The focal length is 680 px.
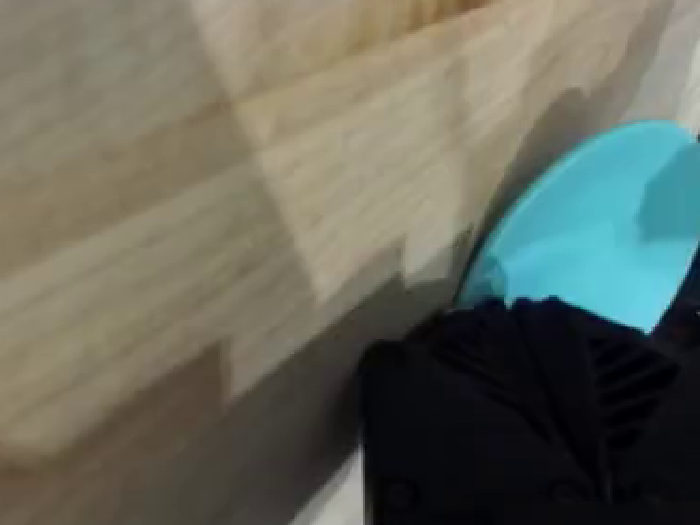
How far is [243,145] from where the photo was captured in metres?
0.089

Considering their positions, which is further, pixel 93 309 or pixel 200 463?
pixel 200 463

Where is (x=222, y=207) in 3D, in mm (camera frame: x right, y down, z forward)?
(-17, -7, 91)

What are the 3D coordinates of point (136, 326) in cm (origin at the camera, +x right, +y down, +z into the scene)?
(-2.7, 0.8, 8.5)

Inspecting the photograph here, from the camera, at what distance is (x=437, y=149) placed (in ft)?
0.474

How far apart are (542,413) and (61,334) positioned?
4.41 inches

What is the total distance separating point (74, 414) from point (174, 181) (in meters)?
0.030

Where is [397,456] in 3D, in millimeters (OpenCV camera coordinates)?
(9, 38, 135)

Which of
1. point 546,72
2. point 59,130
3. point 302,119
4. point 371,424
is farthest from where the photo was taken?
point 546,72

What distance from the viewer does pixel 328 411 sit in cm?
15.0

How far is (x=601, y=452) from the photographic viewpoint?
0.452 feet

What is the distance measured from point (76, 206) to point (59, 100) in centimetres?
1.1

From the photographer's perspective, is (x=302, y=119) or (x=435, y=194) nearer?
(x=302, y=119)

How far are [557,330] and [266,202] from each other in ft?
0.336

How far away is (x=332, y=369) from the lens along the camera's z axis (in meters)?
0.135

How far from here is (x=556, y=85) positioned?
198mm

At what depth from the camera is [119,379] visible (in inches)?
3.41

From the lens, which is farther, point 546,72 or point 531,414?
point 546,72

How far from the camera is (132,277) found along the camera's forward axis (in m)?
0.081

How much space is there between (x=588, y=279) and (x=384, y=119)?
119mm

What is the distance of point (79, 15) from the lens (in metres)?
0.062

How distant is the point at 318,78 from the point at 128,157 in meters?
0.034

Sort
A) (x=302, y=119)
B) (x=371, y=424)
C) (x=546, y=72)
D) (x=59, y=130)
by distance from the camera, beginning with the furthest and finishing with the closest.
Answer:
(x=546, y=72), (x=371, y=424), (x=302, y=119), (x=59, y=130)
